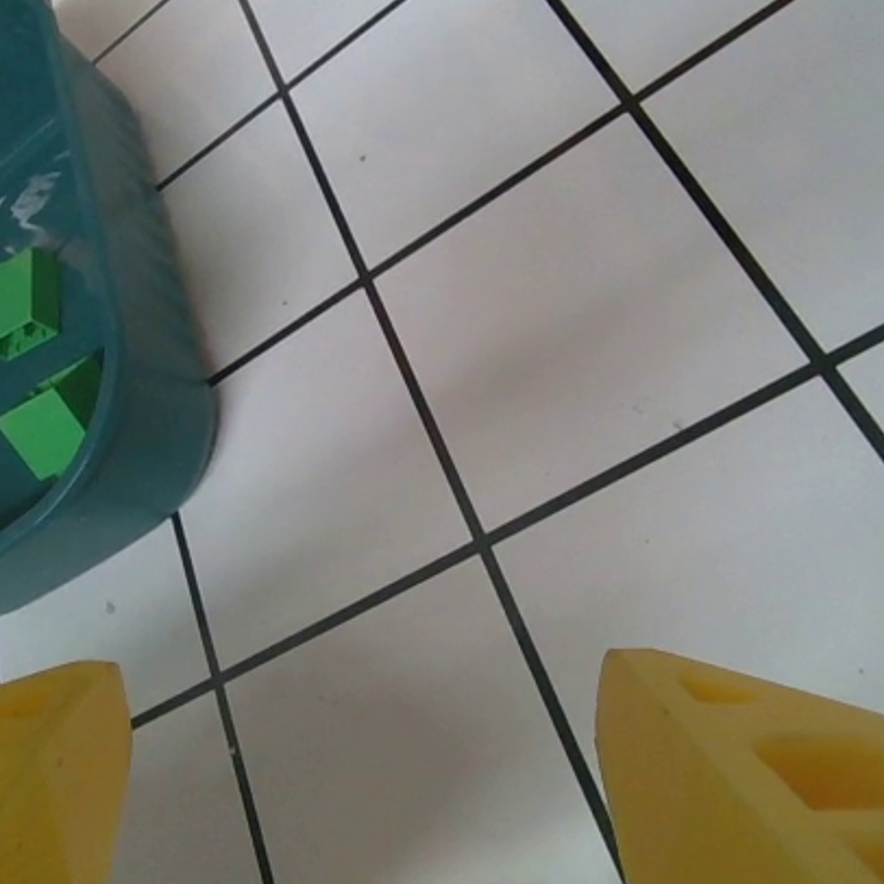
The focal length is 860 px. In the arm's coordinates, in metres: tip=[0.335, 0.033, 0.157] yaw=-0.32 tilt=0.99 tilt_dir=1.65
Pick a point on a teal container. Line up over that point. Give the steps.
Teal container: at (112, 318)
Where the gripper would land: (662, 728)
Offset right in the picture ≈ -0.123 m
Offset up in the picture ≈ 0.114 m
Picture right, in the arm's axes = (cos(yaw), sin(yaw)) = (cos(-0.32), sin(-0.32)) = (0.949, -0.315)
Picture up, in the arm's axes = (-sin(yaw), cos(yaw)) = (0.315, 0.949)
Move = offset right × picture right + offset up × picture up = -0.123 × (0.949, -0.315) + 0.114 × (0.315, 0.949) = (-0.081, 0.147) m
Goal = tip + move = (0.335, 0.033) + (-0.081, 0.147) = (0.254, 0.180) m
Length of the move = √((-0.081)² + 0.147²) = 0.168 m
Lined up before the move (within 0.02 m)? 0.168 ≥ 0.02, so no
